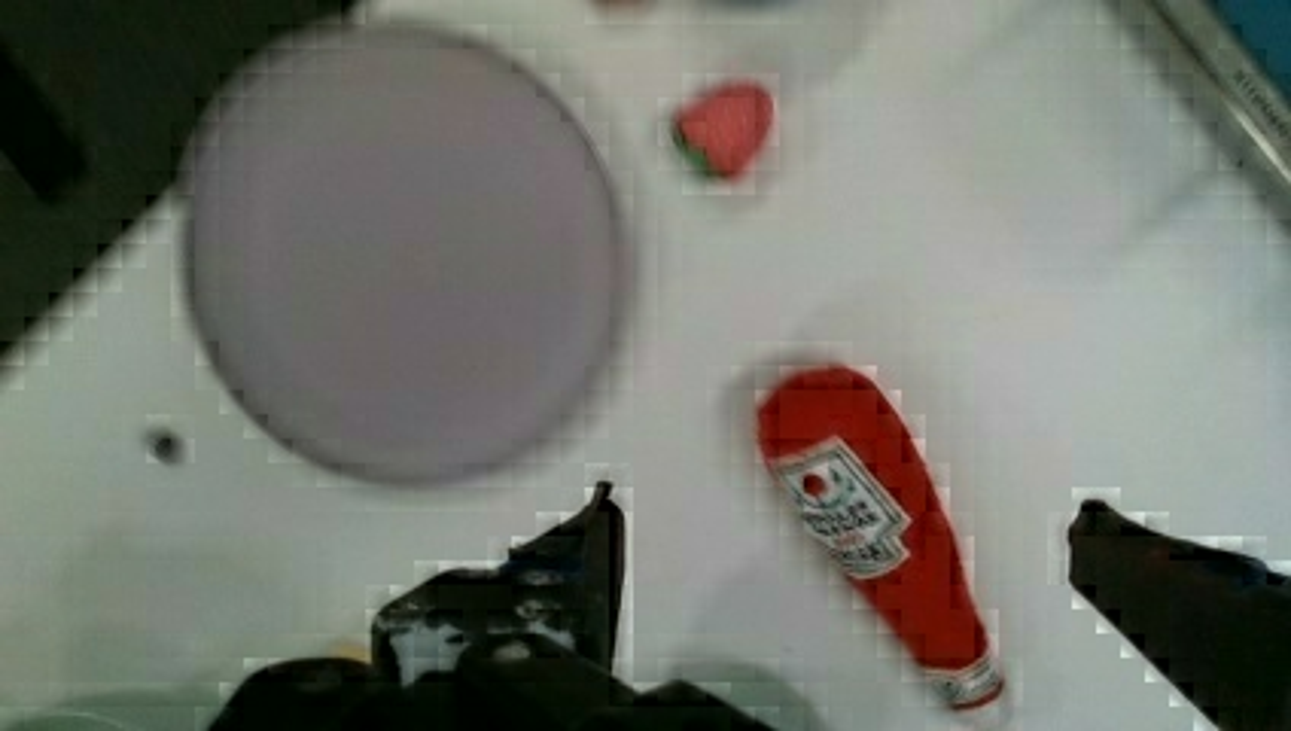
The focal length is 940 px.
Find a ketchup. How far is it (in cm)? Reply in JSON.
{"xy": [844, 464], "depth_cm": 46.1}
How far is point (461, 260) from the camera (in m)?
0.475
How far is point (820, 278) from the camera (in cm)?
50.4
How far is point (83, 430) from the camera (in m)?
0.469
